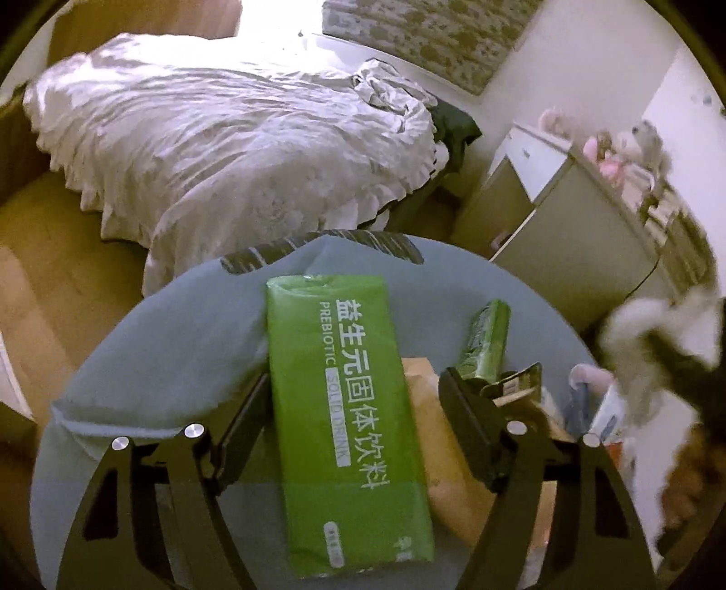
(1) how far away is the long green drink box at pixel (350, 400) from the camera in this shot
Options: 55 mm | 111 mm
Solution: 111 mm
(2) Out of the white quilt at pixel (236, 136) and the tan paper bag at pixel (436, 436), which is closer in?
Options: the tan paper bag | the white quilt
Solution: the tan paper bag
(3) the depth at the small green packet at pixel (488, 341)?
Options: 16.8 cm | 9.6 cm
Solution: 16.8 cm
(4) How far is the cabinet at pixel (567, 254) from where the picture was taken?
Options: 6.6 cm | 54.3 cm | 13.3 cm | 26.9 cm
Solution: 54.3 cm
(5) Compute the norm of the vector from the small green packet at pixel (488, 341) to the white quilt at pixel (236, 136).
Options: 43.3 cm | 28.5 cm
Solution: 43.3 cm
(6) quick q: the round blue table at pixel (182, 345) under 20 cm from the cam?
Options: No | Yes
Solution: Yes
